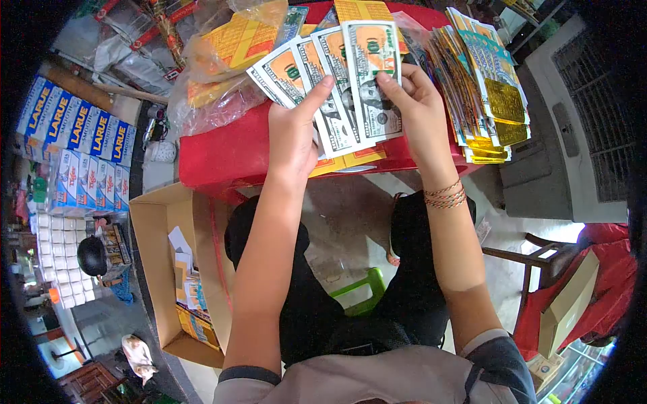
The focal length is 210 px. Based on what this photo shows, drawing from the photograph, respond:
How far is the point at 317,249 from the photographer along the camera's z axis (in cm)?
78.2

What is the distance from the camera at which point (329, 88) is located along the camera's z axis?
20.4cm

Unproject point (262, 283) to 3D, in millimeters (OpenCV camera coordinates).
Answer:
(-81, 96, 245)

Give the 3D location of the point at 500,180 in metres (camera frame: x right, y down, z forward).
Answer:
(0.813, -0.129, 0.711)

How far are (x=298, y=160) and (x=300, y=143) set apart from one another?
0.057 feet

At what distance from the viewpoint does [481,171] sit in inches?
29.04

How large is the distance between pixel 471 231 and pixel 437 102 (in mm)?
169

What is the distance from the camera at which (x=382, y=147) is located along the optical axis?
28.7 centimetres

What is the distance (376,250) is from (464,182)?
495mm

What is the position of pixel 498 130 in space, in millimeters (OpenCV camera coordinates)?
(266, -121, 221)

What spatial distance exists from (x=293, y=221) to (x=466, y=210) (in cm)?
22.1

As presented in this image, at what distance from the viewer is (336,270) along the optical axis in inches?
30.49

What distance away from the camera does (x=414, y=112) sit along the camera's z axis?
18.6 cm

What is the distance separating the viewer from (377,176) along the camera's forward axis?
2.500 feet

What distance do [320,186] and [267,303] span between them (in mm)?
585

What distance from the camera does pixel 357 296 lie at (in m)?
0.765

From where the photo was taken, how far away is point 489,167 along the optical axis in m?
0.723
